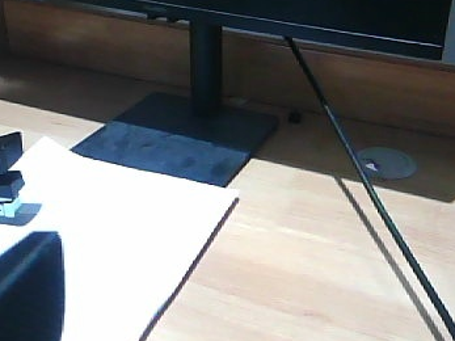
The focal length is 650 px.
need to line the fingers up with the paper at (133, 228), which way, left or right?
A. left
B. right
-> A.
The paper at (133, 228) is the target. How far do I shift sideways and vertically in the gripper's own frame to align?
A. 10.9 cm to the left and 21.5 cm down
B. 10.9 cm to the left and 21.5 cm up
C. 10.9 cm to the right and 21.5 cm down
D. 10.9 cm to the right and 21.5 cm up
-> A.
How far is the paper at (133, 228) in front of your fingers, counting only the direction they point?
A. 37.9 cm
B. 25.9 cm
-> A.
